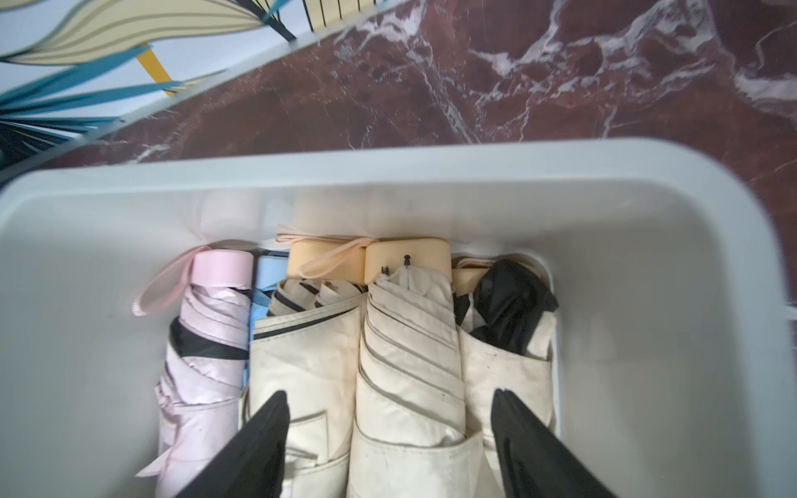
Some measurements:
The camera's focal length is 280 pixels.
Query: how far left right up down to get on the umbrella at x=413, y=453
Roughly is fine.
Result: That's 1 cm right and 5 cm down.
Query: What's the camera depth reading for the umbrella at x=413, y=453? Roughly is fine.
Result: I'd estimate 13 cm.
